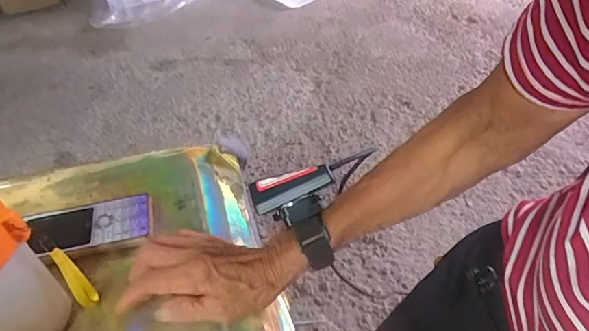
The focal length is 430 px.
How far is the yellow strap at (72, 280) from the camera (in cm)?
33.5
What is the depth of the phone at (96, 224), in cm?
41.0
